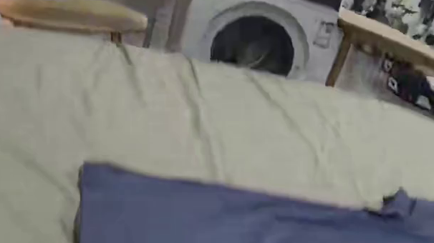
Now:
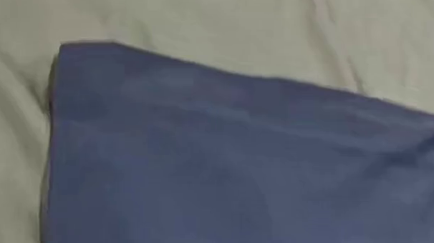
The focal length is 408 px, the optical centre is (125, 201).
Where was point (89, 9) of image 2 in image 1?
[95, 150]
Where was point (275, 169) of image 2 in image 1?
[177, 215]
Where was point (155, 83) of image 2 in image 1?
[125, 181]
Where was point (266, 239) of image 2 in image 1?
[171, 238]
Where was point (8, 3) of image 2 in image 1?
[57, 144]
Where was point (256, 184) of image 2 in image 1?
[168, 219]
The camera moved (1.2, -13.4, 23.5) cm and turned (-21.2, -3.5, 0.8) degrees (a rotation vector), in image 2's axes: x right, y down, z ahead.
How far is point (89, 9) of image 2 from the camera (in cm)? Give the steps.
Same point in image 1: (95, 150)
Lens distortion: too large to triangulate
Estimated depth ≈ 23.2 cm
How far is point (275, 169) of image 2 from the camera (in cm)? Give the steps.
Same point in image 1: (177, 215)
Lens distortion: too large to triangulate
Estimated depth ≈ 18.7 cm
